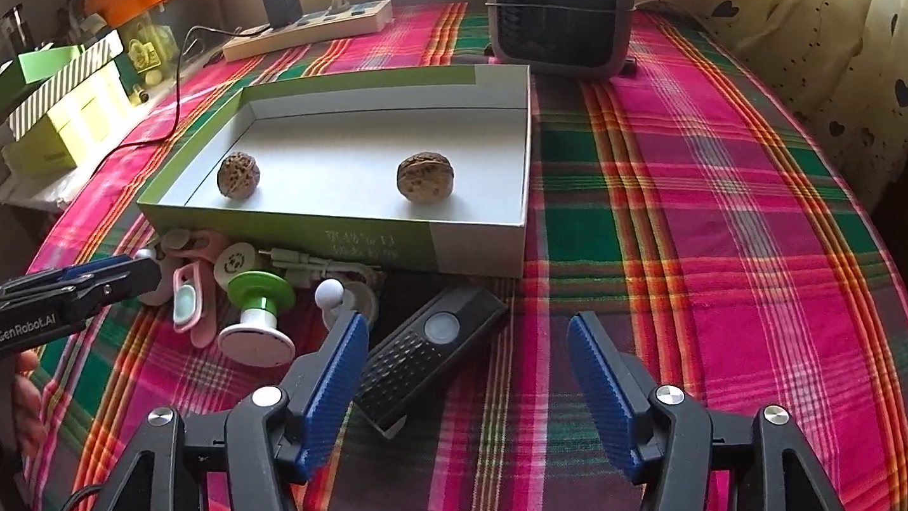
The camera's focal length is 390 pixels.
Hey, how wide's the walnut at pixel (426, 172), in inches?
1.1
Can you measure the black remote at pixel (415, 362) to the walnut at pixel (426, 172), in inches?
3.9
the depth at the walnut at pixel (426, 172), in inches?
7.6
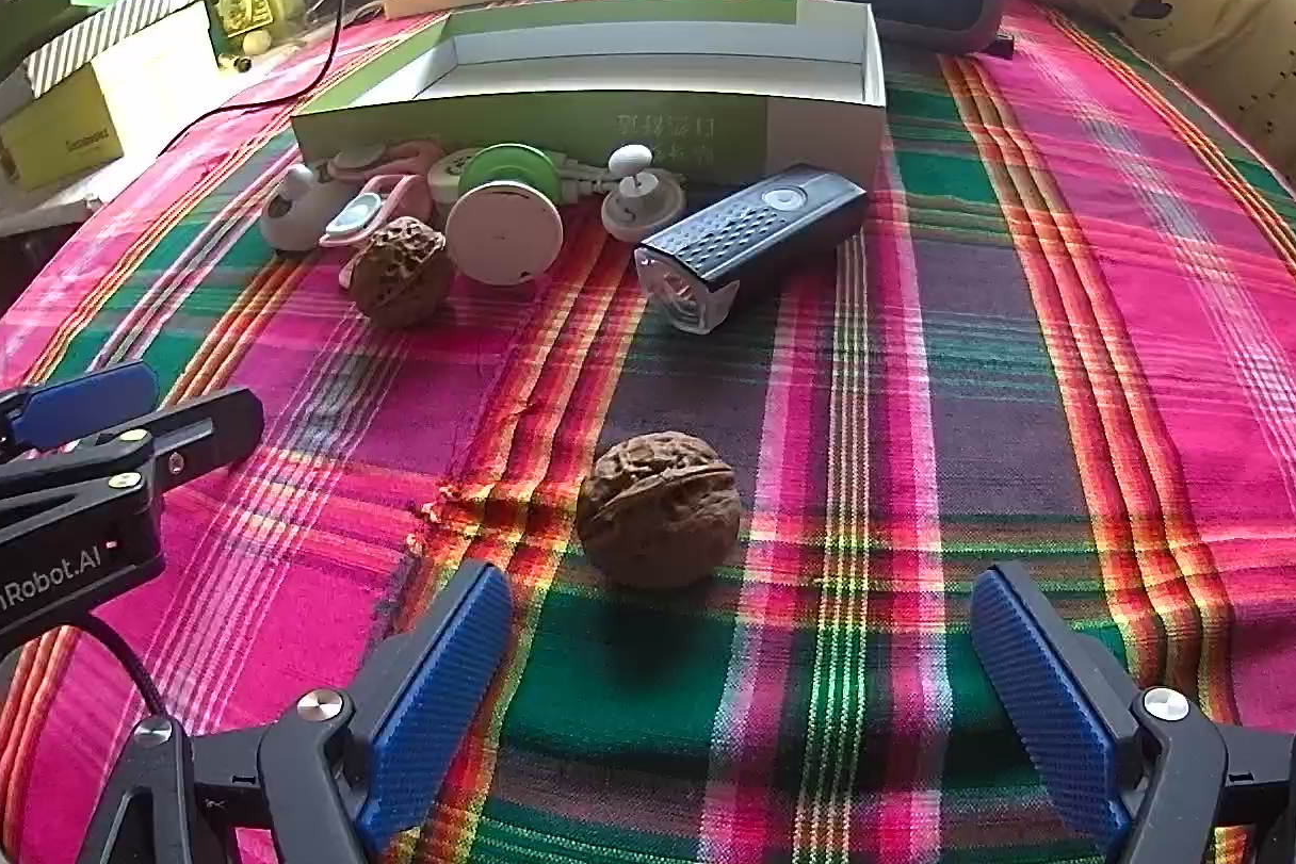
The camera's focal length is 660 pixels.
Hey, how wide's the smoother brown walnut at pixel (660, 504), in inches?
1.1
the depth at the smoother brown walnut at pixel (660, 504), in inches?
4.3
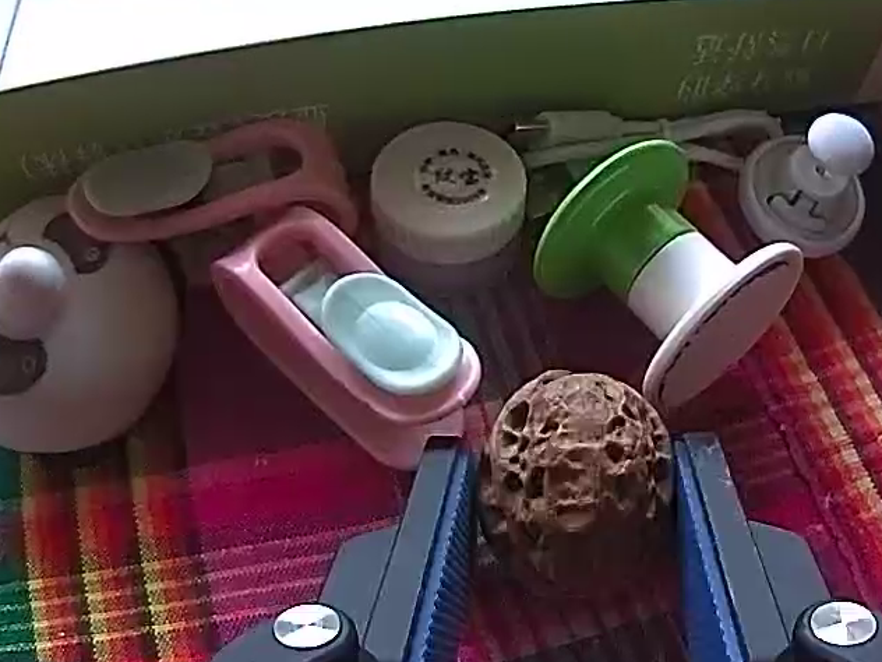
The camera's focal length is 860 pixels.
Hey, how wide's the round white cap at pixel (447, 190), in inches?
1.0
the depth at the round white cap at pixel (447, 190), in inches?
5.5
